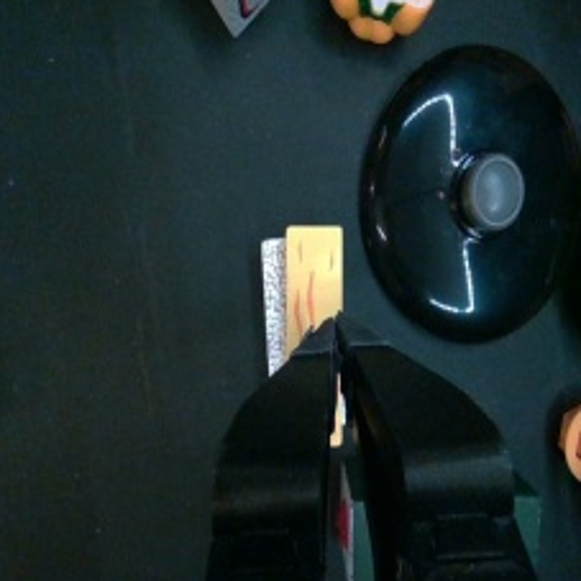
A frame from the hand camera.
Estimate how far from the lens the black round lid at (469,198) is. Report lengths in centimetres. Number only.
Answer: 19.1
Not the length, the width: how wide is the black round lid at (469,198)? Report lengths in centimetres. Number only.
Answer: 11.5
